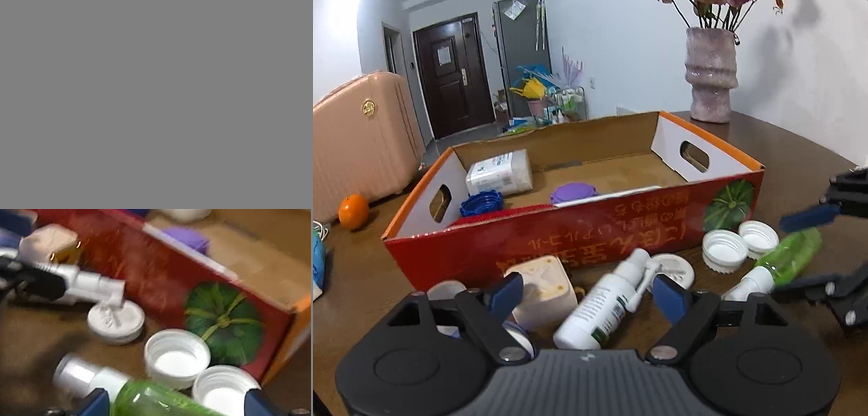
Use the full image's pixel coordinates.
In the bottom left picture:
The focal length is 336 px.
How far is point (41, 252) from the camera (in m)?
0.250
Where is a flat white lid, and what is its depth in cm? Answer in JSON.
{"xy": [115, 322], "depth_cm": 22.9}
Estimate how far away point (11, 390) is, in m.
0.179
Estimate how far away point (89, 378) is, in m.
0.168
